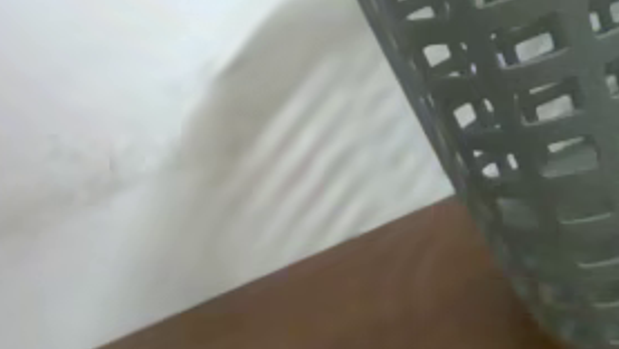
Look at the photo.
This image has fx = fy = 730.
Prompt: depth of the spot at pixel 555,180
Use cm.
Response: 25.4 cm.

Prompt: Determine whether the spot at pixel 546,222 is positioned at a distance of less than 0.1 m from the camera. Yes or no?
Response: No.

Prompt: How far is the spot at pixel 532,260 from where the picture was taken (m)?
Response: 0.291 m.

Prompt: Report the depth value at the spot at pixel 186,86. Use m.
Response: 0.592 m.

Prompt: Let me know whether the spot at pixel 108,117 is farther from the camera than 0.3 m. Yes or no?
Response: Yes.

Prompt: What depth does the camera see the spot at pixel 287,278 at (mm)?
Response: 616 mm.

